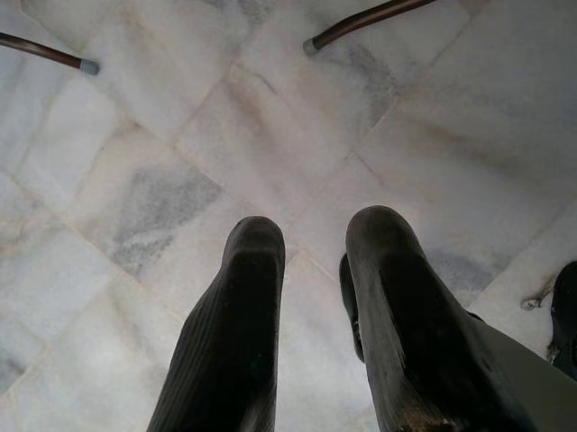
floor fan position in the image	no floor fan in this image
pixel of the floor	column 271, row 134
